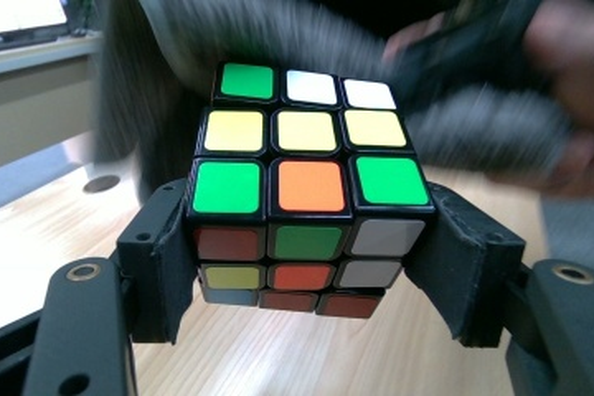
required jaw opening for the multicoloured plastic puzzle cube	2 inches.
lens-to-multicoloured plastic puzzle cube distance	3 inches.
